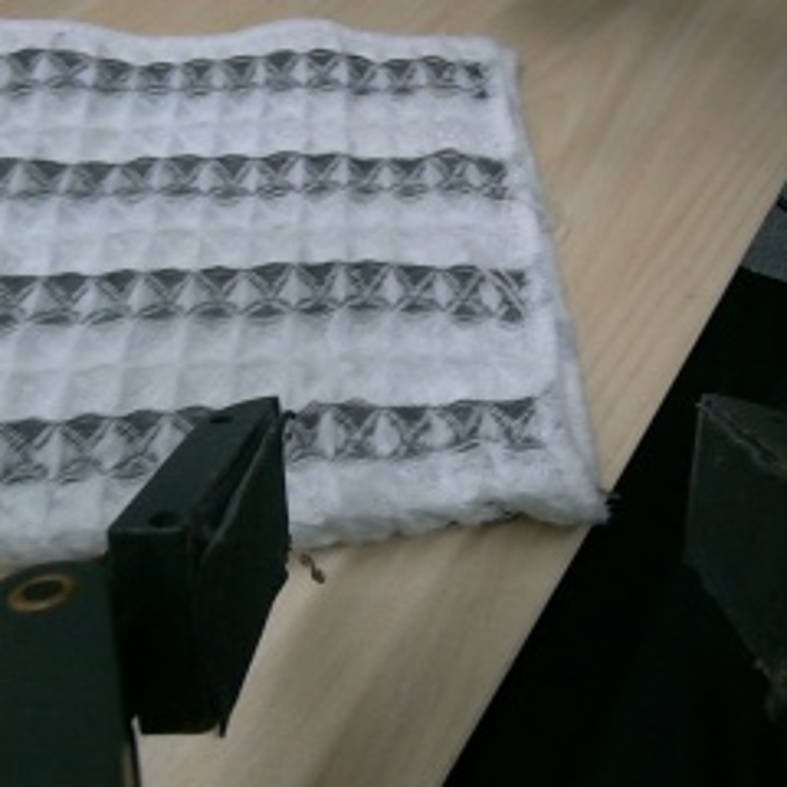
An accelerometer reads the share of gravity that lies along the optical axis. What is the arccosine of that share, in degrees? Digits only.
29
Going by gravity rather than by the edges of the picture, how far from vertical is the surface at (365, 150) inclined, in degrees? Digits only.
89
